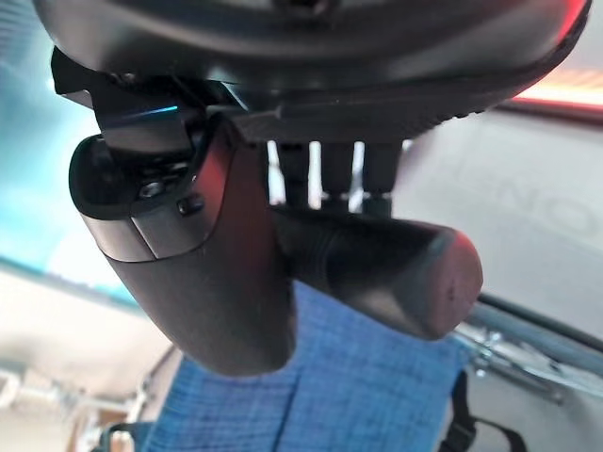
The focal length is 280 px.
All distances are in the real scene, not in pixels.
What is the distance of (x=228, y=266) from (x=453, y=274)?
2.30 inches

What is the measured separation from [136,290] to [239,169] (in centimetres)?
3.6

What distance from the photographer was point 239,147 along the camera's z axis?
66 millimetres

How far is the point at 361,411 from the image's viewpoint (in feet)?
0.792

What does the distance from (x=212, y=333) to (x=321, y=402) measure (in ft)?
0.582

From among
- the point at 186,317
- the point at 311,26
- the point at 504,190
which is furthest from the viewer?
the point at 504,190

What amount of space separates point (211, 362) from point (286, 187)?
0.235 feet

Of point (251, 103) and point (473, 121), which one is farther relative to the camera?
point (473, 121)

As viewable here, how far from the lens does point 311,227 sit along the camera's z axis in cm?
9.2

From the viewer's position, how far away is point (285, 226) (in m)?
0.098

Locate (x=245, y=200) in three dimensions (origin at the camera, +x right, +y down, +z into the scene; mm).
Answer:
(-13, -8, 67)

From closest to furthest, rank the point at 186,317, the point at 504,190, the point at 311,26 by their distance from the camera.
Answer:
1. the point at 311,26
2. the point at 186,317
3. the point at 504,190

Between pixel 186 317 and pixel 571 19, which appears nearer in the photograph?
pixel 571 19

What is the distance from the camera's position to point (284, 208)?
0.106 m

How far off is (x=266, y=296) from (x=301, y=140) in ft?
0.136

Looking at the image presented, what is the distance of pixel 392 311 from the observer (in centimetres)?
7.4

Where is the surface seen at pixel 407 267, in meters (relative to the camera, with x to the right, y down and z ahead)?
(0.027, 0.008, 0.071)

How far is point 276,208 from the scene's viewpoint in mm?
107

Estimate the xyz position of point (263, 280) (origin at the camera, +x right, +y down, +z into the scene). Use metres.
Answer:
(-0.010, 0.012, 0.075)

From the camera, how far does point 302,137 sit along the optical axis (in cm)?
6.7

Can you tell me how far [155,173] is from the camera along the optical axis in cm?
5.9

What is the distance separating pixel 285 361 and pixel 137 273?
0.052m

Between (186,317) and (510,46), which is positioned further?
(186,317)
